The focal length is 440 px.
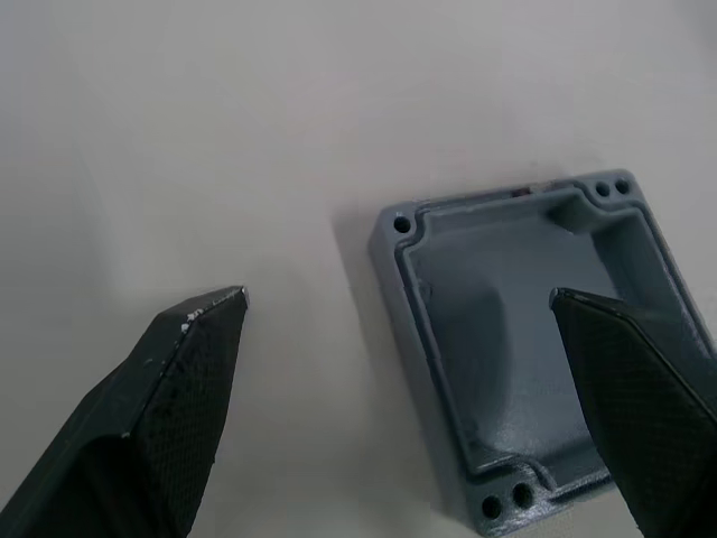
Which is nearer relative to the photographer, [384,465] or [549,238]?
[384,465]

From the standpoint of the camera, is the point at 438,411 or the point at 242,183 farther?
the point at 242,183

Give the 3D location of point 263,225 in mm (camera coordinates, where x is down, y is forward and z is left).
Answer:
(-11, 111, 24)

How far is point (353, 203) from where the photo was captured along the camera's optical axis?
117mm

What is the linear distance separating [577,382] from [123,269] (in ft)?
0.333

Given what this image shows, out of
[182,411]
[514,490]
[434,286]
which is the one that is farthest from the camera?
[434,286]

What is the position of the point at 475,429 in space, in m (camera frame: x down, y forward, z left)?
(0.037, 0.100, -0.027)

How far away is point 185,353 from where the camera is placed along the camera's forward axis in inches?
2.64

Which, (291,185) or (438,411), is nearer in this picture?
(438,411)

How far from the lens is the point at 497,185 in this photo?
0.129 metres

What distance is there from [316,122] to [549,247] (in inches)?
2.91

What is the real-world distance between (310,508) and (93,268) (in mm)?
71

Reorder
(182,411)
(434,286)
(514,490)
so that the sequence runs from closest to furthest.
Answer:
(182,411) → (514,490) → (434,286)

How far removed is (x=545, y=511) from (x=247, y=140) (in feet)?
0.365

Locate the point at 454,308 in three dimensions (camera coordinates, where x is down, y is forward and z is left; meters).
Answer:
(0.010, 0.108, -0.024)

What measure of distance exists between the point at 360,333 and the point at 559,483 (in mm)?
53

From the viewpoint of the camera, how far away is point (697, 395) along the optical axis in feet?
0.188

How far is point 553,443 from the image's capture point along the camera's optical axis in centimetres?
10.2

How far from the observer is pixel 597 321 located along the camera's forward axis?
7.9 centimetres

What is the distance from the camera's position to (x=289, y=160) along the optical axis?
118 millimetres

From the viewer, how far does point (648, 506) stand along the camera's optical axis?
66 mm

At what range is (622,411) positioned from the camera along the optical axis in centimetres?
7.1

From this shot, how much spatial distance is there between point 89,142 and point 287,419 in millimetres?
84
